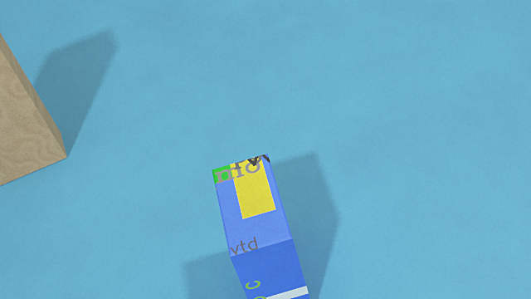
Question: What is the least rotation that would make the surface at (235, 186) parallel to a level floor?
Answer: 0 deg.

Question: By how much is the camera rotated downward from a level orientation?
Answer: 46 deg.

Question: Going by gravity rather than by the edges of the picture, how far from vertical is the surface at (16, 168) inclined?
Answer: 0 deg.

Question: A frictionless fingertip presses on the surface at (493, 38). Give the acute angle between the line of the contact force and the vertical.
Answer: 0 deg.

